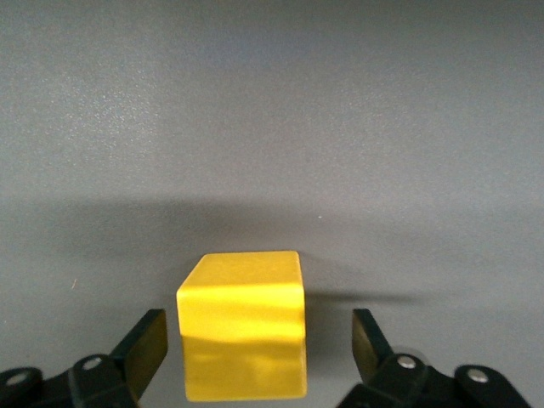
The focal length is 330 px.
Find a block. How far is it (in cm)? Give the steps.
Location: (242, 331)
Opposite edges: (179, 328), (305, 324)
Apparent span = √((305 − 179)² + (328 − 324)²) = 126 px
Real span ≈ 4.8 cm
Depth = focal length × real span ÷ apparent span = 330 × 4.8 ÷ 126 = 12.6 cm
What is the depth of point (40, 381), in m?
0.10
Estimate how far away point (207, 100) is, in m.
0.16
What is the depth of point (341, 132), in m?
0.17
